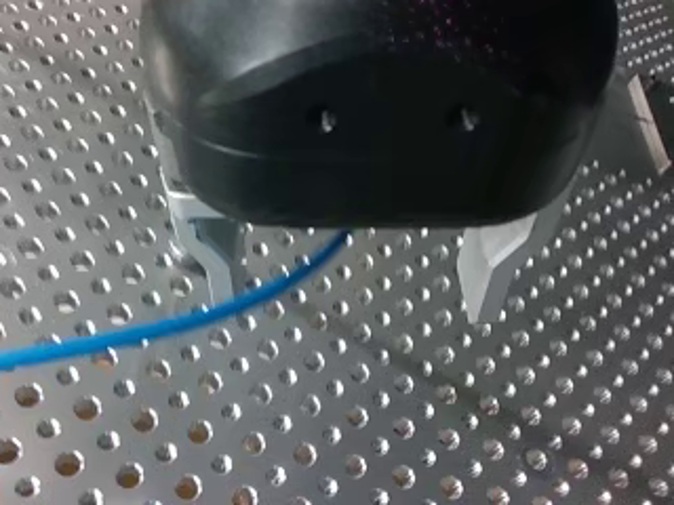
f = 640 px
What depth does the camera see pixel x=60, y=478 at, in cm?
20.4 centimetres
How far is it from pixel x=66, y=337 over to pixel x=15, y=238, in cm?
4.9 centimetres
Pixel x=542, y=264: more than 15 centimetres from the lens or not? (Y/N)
Y
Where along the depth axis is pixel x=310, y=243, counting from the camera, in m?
0.299 metres
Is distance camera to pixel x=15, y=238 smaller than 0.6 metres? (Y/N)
Y
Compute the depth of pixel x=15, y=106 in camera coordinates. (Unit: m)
0.288 metres
